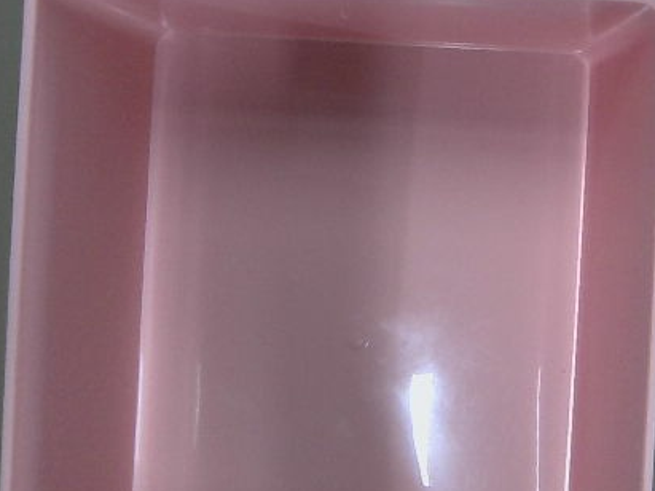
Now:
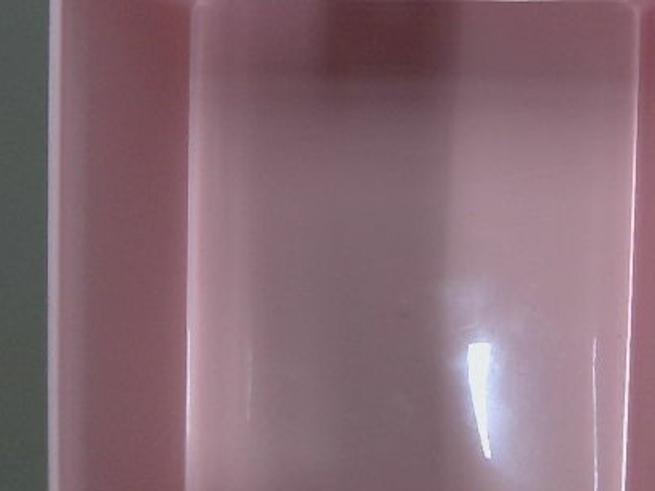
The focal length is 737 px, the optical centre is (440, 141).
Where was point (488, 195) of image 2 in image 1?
[440, 232]
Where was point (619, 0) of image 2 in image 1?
[570, 53]
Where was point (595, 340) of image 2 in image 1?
[538, 375]
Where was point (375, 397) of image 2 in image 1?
[323, 428]
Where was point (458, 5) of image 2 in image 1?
[418, 50]
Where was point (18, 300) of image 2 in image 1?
out of view
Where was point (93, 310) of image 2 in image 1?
[47, 338]
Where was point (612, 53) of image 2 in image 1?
[562, 101]
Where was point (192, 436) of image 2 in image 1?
[139, 463]
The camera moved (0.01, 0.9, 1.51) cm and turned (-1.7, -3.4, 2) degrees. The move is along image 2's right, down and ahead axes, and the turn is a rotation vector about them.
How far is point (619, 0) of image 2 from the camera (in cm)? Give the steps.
In image 1: (570, 53)
Lens distortion: small
Without the rotation = (570, 53) rotated by (1.7, 3.4, -2) degrees = (613, 24)
Disparity in y = 24 - 0 = 24 px
Pixels from centre = 24 - 141 = -117 px
Depth = (focal length · move down - pixels from centre · move ahead) / disparity = (737 · 0.9 - (-117) · 1.51) / 24 = (663.3 - (-176.67)) / 24 = 839.97 / 24 = 35.0 cm
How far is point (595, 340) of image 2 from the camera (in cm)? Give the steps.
In image 1: (538, 375)
Lens distortion: small
Without the rotation = (538, 375) rotated by (1.7, 3.4, -2) degrees = (590, 349)
Disparity in y = 349 - 340 = 9 px, too small to triangulate
Depth ≈ 36.3 cm
